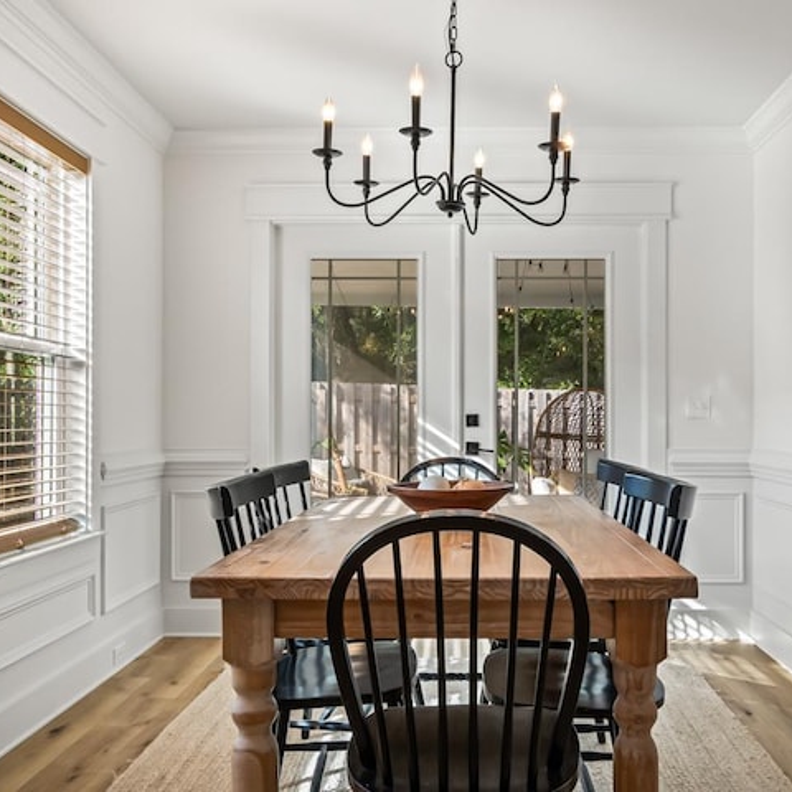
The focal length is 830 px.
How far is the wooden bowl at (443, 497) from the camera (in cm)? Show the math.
Opposite edges: (388, 490), (512, 488)
Real span ≈ 32.6 cm
Span in pixels = √((512 − 388)² + (490 − 488)²) = 124 px
Depth = focal length × real span ÷ span in pixels = 830 × 32.6 ÷ 124 = 218.2 cm
